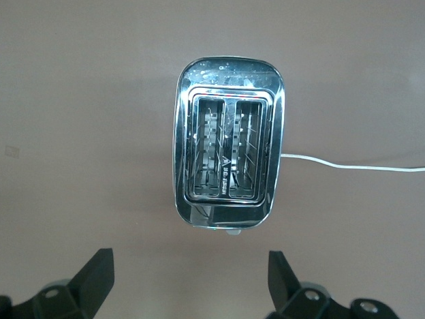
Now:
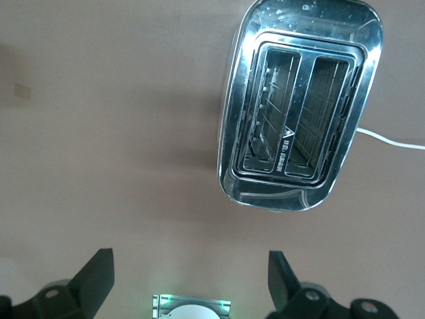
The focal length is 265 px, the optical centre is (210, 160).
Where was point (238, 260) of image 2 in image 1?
[217, 293]
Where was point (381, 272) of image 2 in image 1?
[356, 291]
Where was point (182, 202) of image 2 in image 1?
[159, 239]
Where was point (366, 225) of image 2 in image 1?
[331, 245]
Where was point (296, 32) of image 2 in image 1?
[218, 85]
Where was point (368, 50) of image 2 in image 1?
[274, 93]
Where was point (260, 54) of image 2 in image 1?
[193, 103]
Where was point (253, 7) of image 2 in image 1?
[184, 70]
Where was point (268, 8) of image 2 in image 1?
[194, 71]
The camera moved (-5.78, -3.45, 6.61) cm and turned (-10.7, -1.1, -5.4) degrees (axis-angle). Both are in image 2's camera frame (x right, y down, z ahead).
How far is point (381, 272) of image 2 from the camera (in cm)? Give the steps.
Match in image 1: (356, 291)
Lens distortion: small
With the camera's turn undone = (356, 291) rotated by (10.7, 1.1, 5.4) degrees = (342, 247)
Disparity in x = 342 - 381 = -39 px
Pixels from centre = 342 - 210 = 132 px
Depth = (focal length * move right - pixels from centre * move ahead) / disparity = (265 * (-5.78) - 132 * 6.61) / (-39) = (-1531.7 - 872.52) / (-39) = -2404.22 / (-39) = 61.6 cm
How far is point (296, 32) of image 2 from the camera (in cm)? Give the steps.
Match in image 1: (218, 85)
Lens distortion: small
With the camera's turn undone = (218, 85) rotated by (10.7, 1.1, 5.4) degrees = (234, 29)
Disparity in x = 234 - 296 = -62 px
Pixels from centre = 234 - 210 = 24 px
Depth = (focal length * move right - pixels from centre * move ahead) / disparity = (265 * (-5.78) - 24 * 6.61) / (-62) = (-1531.7 - 158.64) / (-62) = -1690.34 / (-62) = 27.3 cm
